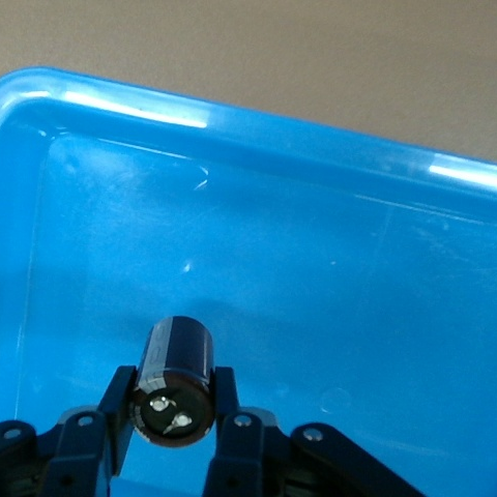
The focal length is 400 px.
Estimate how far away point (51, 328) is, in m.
0.215
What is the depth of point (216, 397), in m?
0.136
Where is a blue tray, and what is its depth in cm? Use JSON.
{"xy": [0, 155], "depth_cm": 16.9}
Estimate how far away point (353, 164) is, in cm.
15.8
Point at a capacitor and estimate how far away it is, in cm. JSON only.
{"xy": [173, 376], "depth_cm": 13.2}
